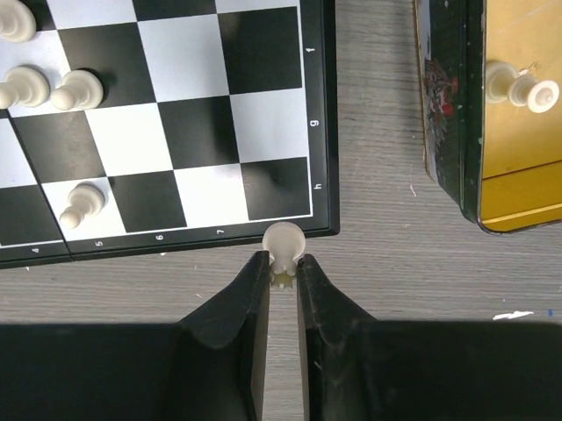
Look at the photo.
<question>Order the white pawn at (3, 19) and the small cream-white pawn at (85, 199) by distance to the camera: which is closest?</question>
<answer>white pawn</answer>
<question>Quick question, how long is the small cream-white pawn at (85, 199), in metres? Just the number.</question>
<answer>0.023</answer>
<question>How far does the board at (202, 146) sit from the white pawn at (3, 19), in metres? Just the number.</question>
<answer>0.084</answer>
